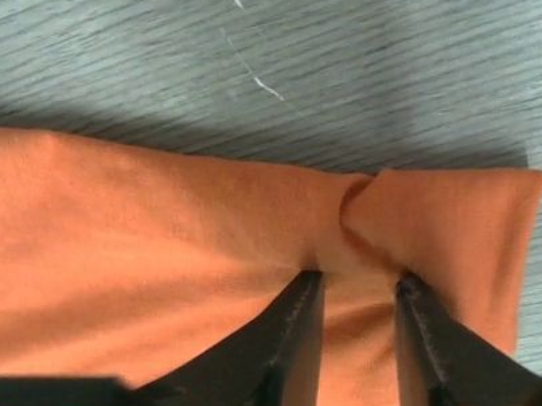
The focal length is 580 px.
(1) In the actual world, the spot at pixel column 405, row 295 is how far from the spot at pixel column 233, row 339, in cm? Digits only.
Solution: 4.1
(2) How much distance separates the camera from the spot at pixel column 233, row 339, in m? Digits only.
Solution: 0.101
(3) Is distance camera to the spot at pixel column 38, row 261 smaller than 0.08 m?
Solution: No
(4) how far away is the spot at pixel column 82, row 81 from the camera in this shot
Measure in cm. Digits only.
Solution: 14.5
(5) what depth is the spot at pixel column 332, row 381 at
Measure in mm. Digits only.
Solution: 161
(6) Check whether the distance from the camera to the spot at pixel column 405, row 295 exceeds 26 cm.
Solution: No
